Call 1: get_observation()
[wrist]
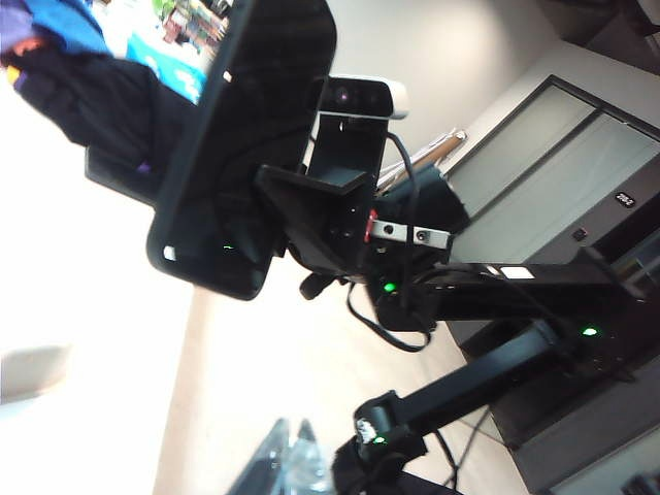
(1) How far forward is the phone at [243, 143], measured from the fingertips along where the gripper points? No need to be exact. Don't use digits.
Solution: six inches
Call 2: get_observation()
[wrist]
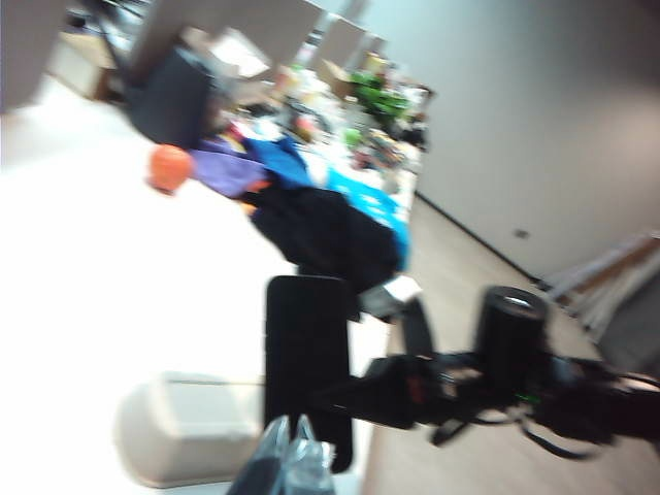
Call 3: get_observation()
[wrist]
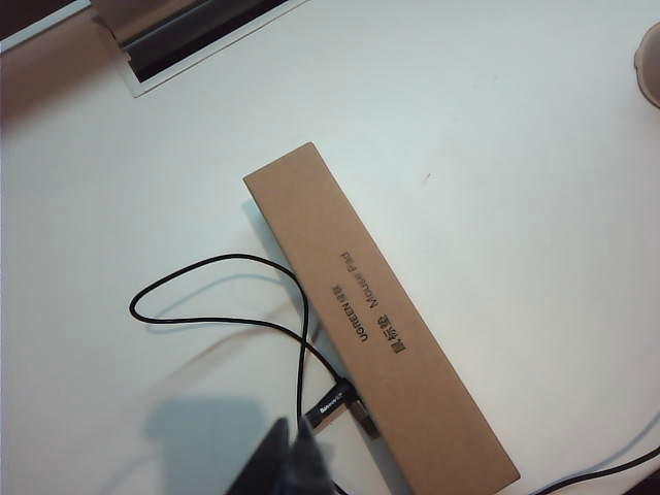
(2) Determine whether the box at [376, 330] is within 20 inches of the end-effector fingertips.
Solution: yes
